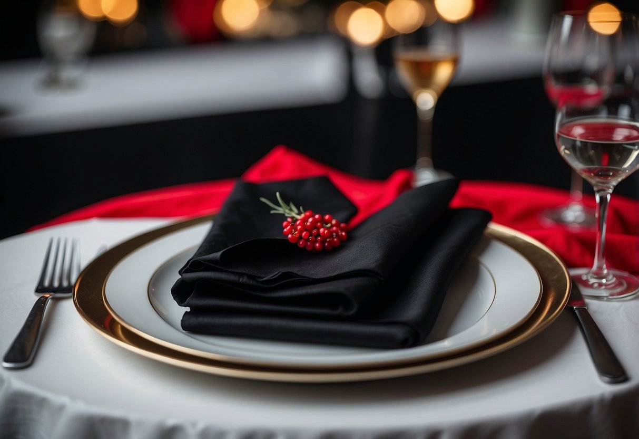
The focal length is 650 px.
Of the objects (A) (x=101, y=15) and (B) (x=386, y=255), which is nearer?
(B) (x=386, y=255)

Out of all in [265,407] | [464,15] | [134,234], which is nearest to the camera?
[265,407]

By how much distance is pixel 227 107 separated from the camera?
2.39m

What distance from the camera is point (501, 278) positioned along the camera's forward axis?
676 millimetres

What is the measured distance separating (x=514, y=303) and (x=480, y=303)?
32 millimetres

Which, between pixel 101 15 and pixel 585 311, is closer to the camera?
pixel 585 311

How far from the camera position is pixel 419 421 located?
1.58ft

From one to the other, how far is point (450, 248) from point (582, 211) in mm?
644

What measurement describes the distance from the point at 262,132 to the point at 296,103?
22cm

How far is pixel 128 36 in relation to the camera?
3334mm

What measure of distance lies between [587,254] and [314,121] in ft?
7.06

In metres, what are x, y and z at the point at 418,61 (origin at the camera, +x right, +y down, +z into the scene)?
(0.22, -0.35, 1.45)

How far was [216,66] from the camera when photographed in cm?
283

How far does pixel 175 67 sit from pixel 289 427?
96.8 inches

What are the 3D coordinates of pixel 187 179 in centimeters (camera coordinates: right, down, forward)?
(-49, -15, 244)

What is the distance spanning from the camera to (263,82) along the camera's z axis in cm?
260

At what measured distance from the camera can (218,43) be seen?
3461 millimetres

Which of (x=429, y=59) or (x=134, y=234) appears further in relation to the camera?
(x=429, y=59)

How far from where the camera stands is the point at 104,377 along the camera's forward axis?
0.55 m

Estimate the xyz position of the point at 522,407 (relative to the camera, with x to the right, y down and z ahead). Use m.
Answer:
(0.15, 0.14, 0.50)

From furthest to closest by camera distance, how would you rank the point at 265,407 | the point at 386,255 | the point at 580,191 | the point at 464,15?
the point at 464,15 → the point at 580,191 → the point at 386,255 → the point at 265,407

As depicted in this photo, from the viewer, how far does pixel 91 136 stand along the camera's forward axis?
2.51 meters

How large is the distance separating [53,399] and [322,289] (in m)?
0.23
